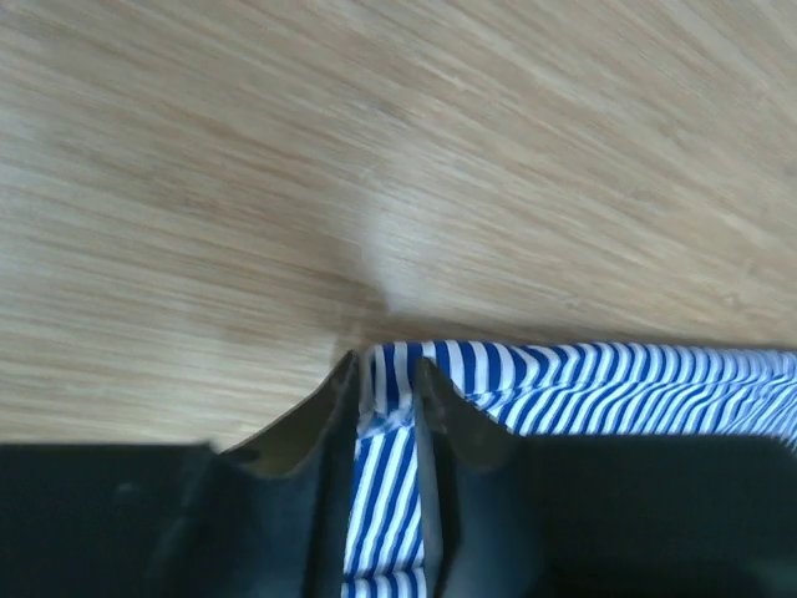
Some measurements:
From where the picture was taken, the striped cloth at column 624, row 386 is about 8.1in away.
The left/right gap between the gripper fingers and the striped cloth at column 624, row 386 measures 3.9in right.
